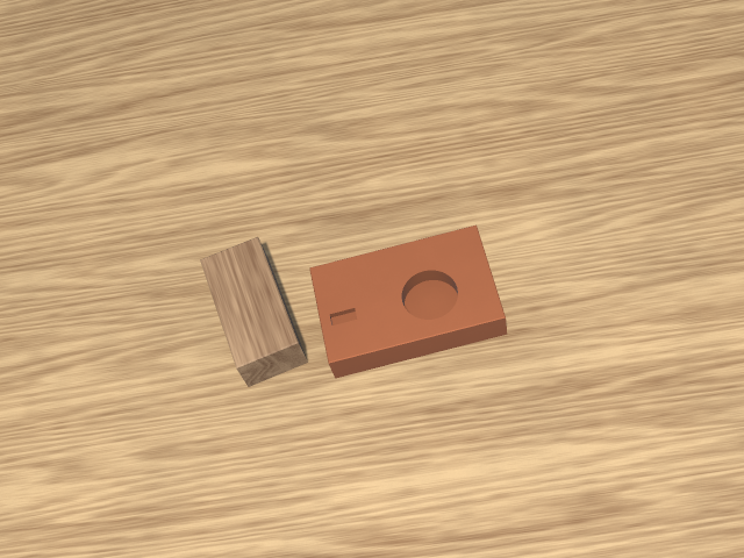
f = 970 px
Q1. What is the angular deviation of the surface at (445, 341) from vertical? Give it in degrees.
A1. 0 deg

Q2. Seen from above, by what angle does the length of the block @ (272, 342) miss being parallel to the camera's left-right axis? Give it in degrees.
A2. 69 deg

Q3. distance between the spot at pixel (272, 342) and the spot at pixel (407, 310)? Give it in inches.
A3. 3 inches

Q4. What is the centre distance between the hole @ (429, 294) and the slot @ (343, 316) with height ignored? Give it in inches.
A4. 2 inches

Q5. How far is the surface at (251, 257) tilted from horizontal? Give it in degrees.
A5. 0 deg

